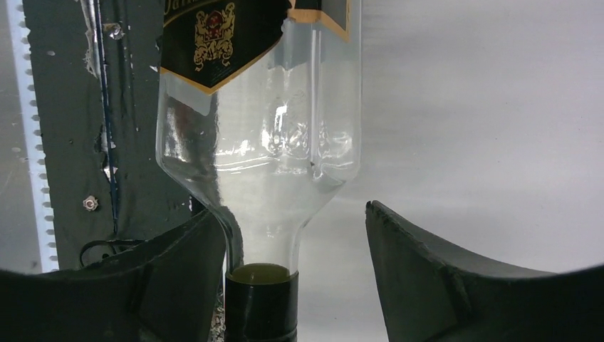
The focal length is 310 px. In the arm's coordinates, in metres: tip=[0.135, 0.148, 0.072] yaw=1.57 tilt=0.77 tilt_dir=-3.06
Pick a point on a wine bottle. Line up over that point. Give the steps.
Wine bottle: at (258, 140)
Going straight down, the gripper lands at: (297, 206)
Error right in the image ~ -0.007 m
Error up in the image ~ 0.033 m
Image right, in the arm's axes = (cos(yaw), sin(yaw)) = (cos(1.57), sin(1.57)) = (0.001, 1.000)
Image up, in the arm's axes = (-sin(yaw), cos(yaw)) = (-1.000, 0.001)
Move = error right * image right + error up * image up = -0.007 * (0.001, 1.000) + 0.033 * (-1.000, 0.001) = (-0.033, -0.007) m
Target = tip + move = (0.135, 0.148) + (-0.033, -0.007) = (0.102, 0.141) m
Distance to move = sqrt((-0.033)**2 + (-0.007)**2) = 0.034 m
Lined up before moving (within 0.02 m)? 0.034 >= 0.02, so no
